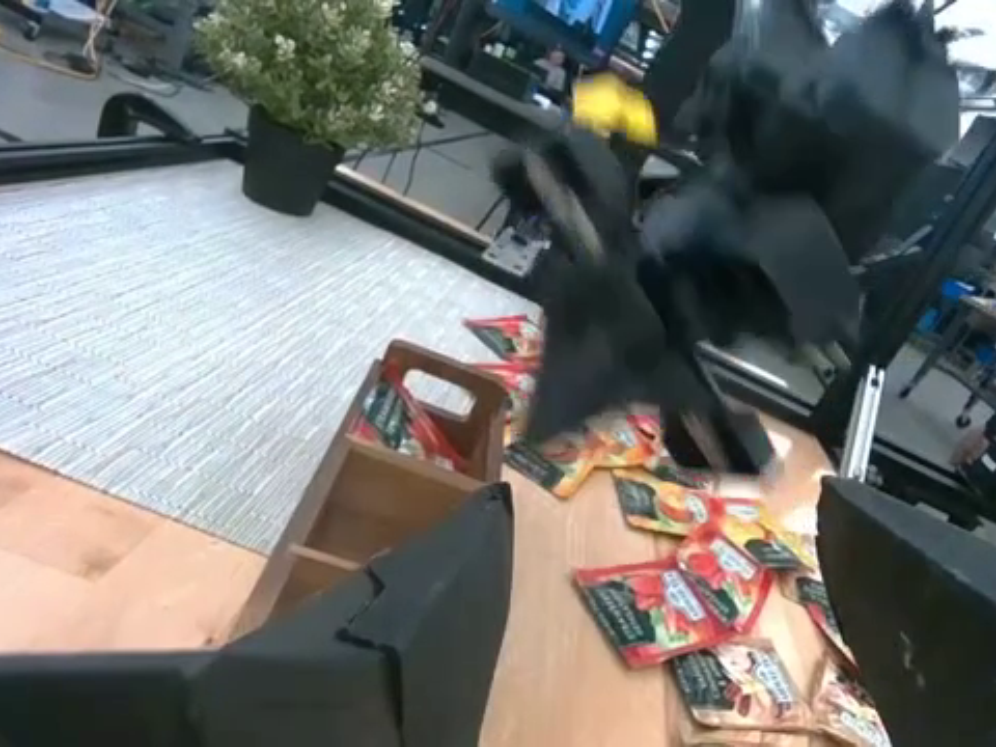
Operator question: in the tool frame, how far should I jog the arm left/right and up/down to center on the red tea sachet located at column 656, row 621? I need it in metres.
Shift 0.020 m right and 0.187 m down.
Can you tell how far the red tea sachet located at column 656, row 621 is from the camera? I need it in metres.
0.356 m from the camera.
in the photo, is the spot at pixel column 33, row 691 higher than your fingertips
No.
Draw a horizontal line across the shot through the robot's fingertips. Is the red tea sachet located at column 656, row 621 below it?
Yes.
